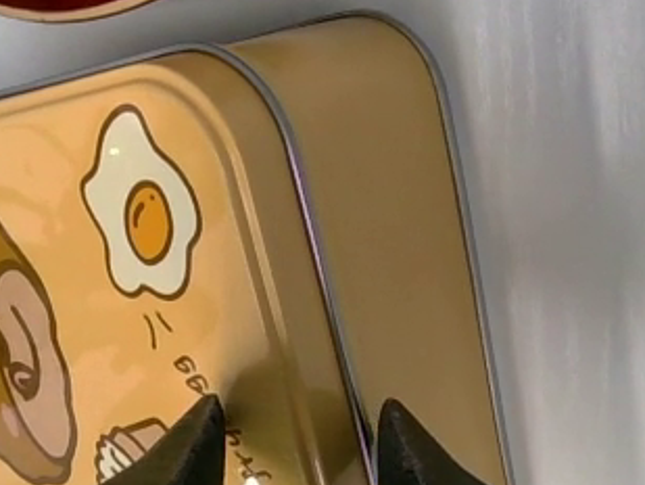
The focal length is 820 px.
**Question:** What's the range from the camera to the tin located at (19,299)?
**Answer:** 182 mm

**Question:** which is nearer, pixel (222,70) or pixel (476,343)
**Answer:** Pixel (222,70)

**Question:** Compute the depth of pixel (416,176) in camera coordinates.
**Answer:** 163 mm

